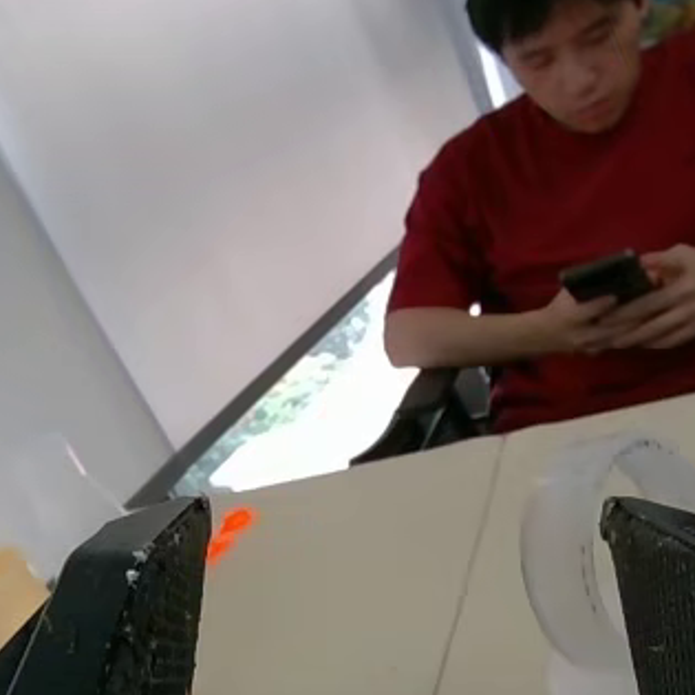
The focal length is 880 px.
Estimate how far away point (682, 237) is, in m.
1.004
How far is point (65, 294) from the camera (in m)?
0.973
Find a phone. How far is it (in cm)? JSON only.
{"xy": [605, 274], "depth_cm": 86.9}
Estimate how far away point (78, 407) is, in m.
0.956
